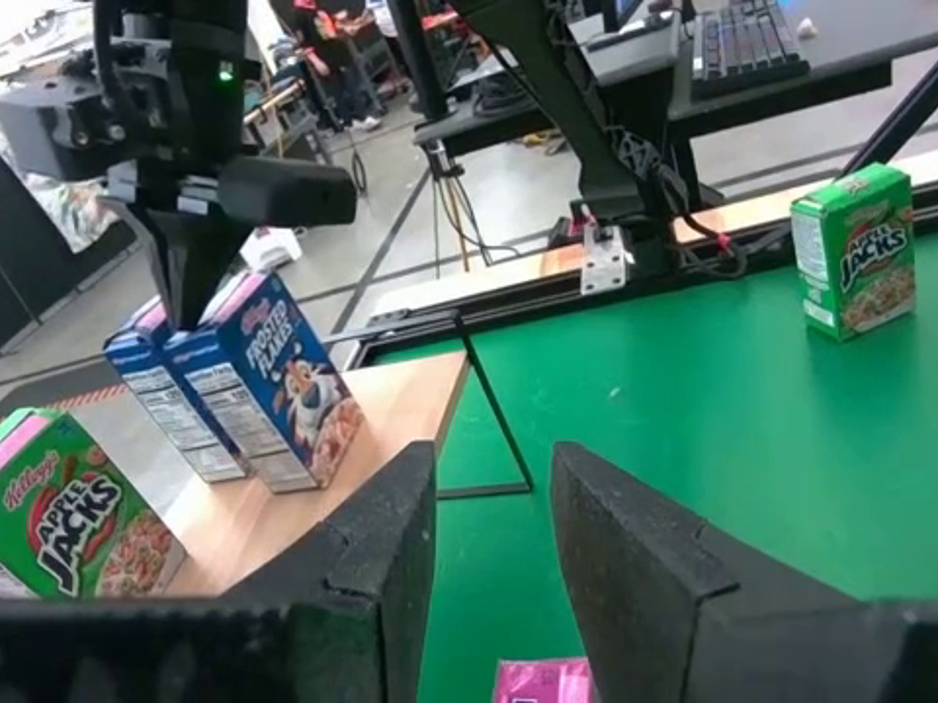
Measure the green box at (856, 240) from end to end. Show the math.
Actual size ≈ 12.9 cm
Edge pixels: (846, 176), (870, 329)
Size in pixels = √((870 − 846)² + (329 − 176)²) = 155 px
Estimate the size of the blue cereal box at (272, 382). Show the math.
Actual size ≈ 12.7 cm
Edge pixels: (211, 303), (336, 466)
Size in pixels = √((336 − 211)² + (466 − 303)²) = 205 px
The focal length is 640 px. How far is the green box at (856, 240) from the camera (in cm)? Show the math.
Distance = focal length × actual size ÷ size in pixels = 640 × 12.9 ÷ 155 = 53.3 cm
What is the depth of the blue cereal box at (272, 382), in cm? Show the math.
Distance = focal length × actual size ÷ size in pixels = 640 × 12.7 ÷ 205 = 39.6 cm
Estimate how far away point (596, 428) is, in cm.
56.2
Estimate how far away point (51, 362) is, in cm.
401.9
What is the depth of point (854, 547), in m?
0.389
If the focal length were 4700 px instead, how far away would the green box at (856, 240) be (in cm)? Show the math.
Distance = focal length × actual size ÷ size in pixels = 4700 × 12.9 ÷ 155 = 391.2 cm
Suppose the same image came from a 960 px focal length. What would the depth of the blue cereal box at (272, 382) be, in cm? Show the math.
Distance = focal length × actual size ÷ size in pixels = 960 × 12.7 ÷ 205 = 59.5 cm
